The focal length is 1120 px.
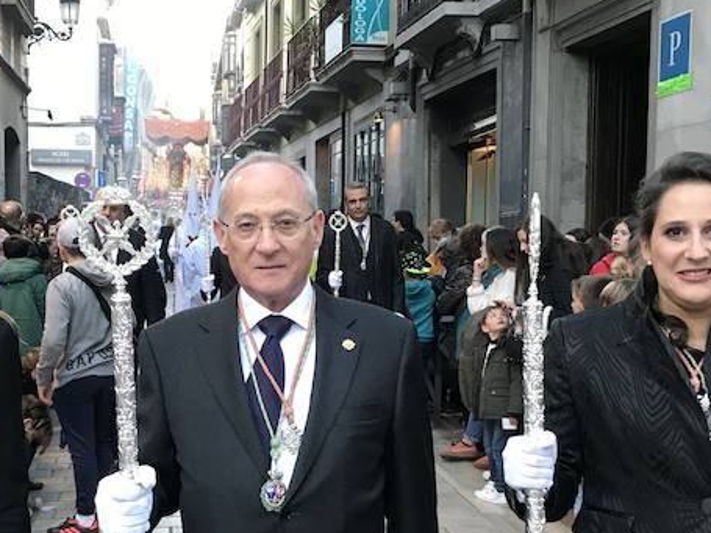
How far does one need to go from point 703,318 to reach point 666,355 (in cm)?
17

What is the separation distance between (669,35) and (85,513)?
686 centimetres

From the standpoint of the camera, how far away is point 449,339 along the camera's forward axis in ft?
35.0

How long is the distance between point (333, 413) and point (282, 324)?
270 millimetres

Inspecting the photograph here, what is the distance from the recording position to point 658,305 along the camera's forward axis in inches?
109

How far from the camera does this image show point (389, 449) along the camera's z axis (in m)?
2.47

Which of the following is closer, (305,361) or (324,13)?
(305,361)

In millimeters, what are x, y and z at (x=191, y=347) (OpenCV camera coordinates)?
(-371, 183, 2501)

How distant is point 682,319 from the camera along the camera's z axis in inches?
108

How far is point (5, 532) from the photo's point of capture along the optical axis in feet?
8.23

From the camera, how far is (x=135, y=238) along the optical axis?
2.76 m

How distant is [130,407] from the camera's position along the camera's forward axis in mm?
2403

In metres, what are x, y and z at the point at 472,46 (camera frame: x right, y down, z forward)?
(1.63, -3.07, 16.10)

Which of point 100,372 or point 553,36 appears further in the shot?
point 553,36

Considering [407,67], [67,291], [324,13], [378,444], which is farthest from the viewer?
[324,13]

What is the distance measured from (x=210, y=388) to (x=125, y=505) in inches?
12.3

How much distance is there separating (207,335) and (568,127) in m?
11.5

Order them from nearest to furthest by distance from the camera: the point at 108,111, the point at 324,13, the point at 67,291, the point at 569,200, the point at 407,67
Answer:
the point at 67,291, the point at 569,200, the point at 407,67, the point at 324,13, the point at 108,111

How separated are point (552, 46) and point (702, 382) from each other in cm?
1139

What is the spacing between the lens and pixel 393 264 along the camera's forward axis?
1019cm

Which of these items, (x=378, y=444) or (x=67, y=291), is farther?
(x=67, y=291)

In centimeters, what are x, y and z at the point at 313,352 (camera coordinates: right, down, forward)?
(-9, 19, 249)

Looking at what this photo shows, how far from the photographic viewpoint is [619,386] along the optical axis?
2.64 metres
